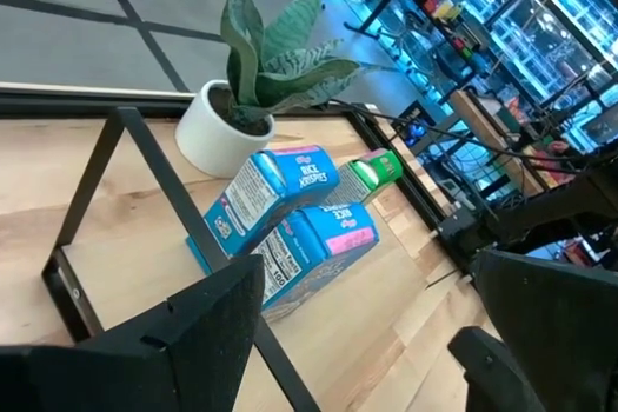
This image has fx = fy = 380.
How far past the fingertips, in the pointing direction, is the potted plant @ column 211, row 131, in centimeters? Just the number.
32.7

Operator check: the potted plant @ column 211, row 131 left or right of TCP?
left

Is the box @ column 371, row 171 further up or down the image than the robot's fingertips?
up

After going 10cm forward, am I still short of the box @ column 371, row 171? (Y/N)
Y

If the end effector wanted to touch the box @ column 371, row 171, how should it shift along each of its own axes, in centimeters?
2.3 right / 3.7 down / 24.5 forward

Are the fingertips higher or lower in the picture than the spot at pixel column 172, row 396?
higher

